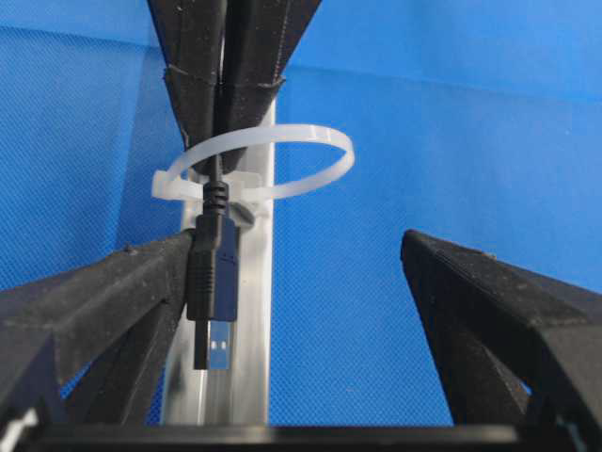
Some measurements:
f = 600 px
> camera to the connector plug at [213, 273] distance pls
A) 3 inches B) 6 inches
B)
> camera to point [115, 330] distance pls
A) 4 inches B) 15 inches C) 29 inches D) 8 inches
A)
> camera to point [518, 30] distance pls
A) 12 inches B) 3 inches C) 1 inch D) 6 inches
A)
